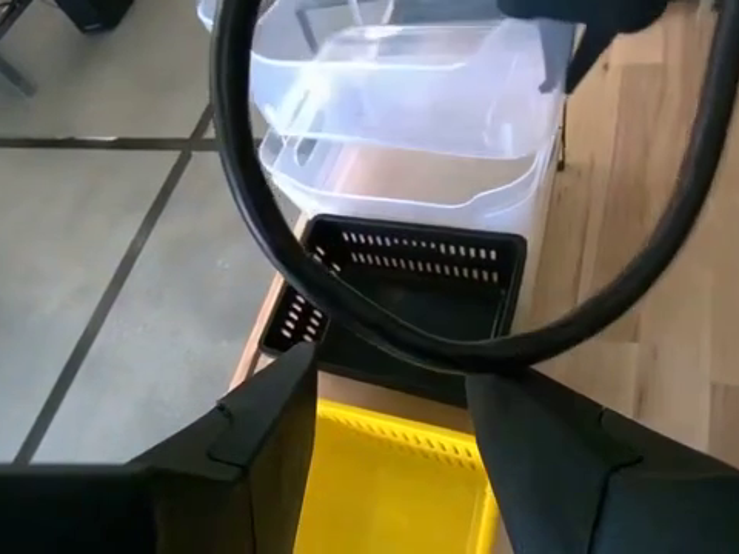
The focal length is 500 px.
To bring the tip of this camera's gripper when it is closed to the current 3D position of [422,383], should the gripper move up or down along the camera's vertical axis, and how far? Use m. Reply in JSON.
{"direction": "down", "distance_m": 0.055}

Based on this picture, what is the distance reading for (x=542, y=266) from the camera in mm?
414

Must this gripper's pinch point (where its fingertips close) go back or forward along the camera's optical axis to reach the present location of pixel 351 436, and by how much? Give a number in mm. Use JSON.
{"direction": "forward", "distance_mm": 252}

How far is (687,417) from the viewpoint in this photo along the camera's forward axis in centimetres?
33.1

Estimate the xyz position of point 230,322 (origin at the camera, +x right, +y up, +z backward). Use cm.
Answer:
(-43.3, -14.1, -153.6)

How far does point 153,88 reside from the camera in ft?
7.74

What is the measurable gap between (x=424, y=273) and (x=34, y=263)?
211.6 cm

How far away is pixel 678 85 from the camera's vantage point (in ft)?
1.50

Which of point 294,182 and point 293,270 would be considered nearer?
point 293,270

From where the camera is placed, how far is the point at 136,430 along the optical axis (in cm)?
145.0

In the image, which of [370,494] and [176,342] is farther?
[176,342]

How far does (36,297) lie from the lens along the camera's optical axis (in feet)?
6.17

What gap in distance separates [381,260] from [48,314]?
1.84 metres

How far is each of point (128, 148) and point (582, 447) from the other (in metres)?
2.45

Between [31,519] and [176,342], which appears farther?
[176,342]

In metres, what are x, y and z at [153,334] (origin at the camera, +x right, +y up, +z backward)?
(-0.709, -0.189, -1.609)

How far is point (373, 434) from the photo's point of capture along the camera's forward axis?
0.34 m

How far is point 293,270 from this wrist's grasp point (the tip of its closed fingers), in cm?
4.2

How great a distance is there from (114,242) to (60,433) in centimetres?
72.8

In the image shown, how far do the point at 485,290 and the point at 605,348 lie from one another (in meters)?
0.10

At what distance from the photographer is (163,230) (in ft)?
6.03

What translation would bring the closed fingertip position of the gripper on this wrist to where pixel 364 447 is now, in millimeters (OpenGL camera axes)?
(-11, -104, -254)

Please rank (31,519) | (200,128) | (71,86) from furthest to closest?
(71,86)
(200,128)
(31,519)

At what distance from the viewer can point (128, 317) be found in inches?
66.07

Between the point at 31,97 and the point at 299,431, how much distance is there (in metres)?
3.38

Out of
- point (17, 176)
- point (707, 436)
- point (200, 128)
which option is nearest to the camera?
point (707, 436)

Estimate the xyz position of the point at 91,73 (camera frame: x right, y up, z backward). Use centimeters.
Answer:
(-149.4, 109.6, -262.6)
